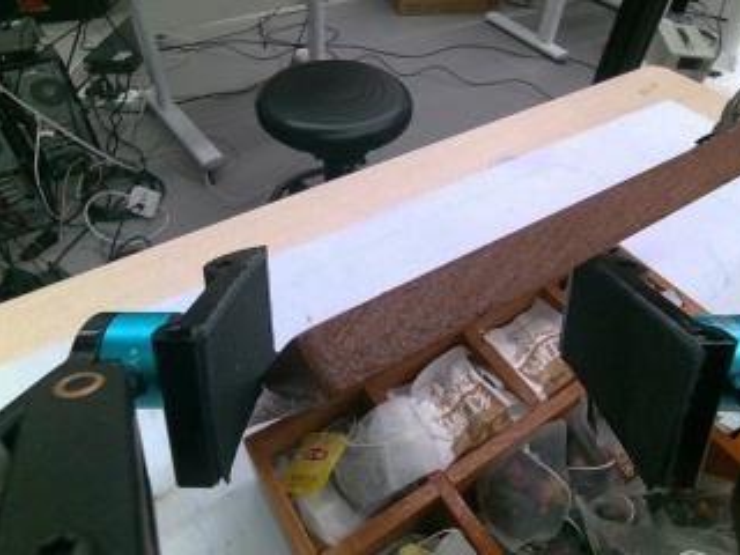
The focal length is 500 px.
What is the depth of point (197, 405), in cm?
7.6
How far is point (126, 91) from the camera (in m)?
1.765
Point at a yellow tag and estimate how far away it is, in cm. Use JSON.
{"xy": [322, 445], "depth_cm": 23.6}
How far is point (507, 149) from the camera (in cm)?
51.0
